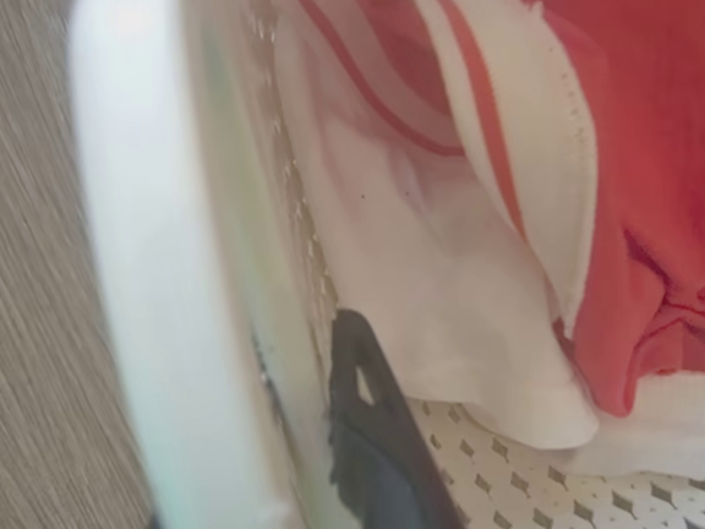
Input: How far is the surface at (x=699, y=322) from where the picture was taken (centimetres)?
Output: About 15.9 centimetres.
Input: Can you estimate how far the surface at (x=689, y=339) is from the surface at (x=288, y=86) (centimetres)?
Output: About 12.6 centimetres.
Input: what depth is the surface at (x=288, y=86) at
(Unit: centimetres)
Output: About 14.3 centimetres.
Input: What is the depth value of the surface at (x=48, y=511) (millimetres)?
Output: About 241 millimetres.
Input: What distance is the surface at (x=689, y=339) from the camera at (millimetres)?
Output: About 165 millimetres.
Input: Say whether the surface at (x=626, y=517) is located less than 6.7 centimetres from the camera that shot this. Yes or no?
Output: No.
